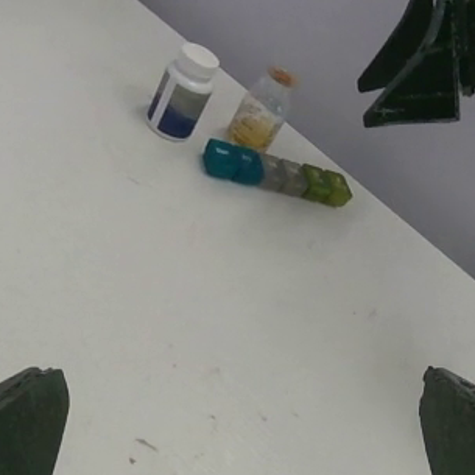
Question: Actual length of the bottle at (184, 91), please. Report lengths in millimeters.
Answer: approx. 91 millimeters

Question: What's the minimum gripper opening that fits around the bottle at (184, 91), in millimeters?
Answer: approx. 48 millimeters

Question: Report the depth value at the cap at (195, 59). Report lengths in millimeters.
Answer: approx. 574 millimeters

Question: Tell me the distance from the viewpoint to the bottle at (184, 91). Report lengths in millimeters.
Answer: approx. 588 millimeters

